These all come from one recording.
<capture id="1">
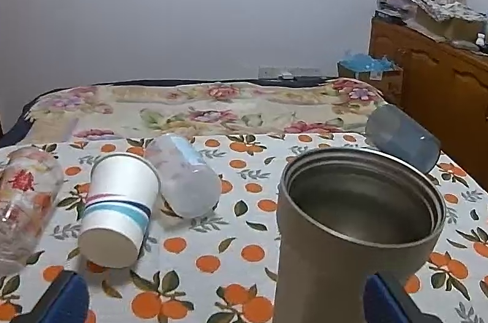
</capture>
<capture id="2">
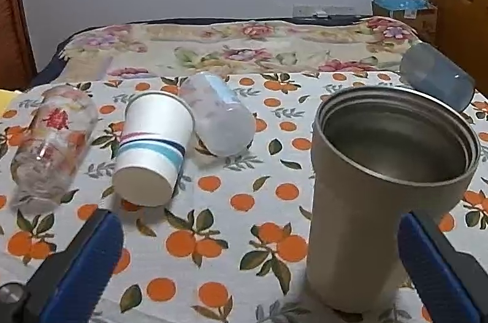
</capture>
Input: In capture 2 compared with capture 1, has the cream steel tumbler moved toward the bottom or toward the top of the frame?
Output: toward the top
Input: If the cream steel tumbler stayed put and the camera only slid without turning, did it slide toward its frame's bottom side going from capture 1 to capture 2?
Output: yes
